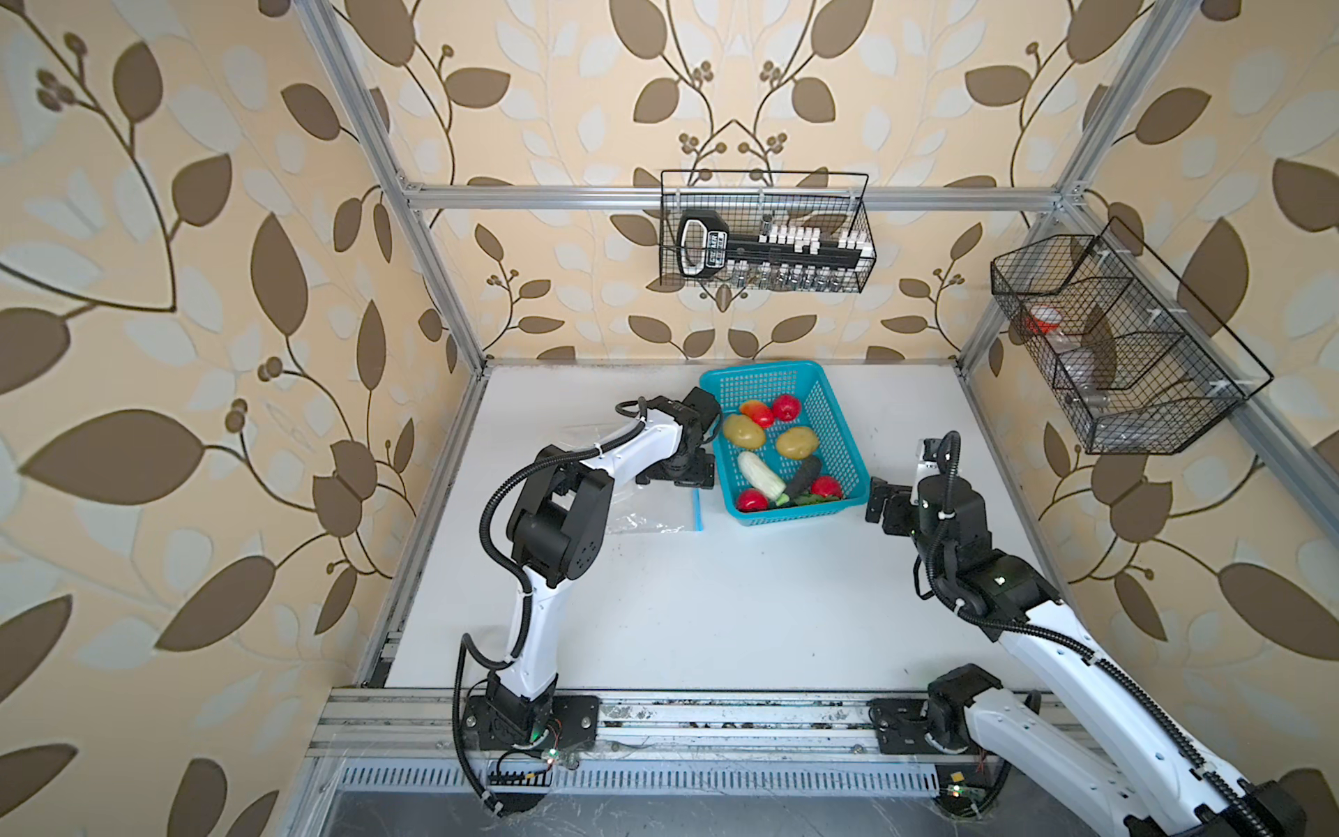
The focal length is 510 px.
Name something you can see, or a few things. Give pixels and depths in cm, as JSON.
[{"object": "black handled tool", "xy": [706, 244], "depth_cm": 84.7}]
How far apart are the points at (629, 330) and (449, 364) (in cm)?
41.1
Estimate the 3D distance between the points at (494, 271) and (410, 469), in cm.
43.4
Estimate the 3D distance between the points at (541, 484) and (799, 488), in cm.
53.4
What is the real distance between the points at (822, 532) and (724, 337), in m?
0.507
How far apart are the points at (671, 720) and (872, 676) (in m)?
0.325
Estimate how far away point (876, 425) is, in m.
1.101
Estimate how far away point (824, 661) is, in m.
0.821
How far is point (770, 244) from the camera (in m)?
0.838
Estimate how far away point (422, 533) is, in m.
1.004
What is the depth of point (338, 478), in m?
0.792
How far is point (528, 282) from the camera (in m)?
1.095
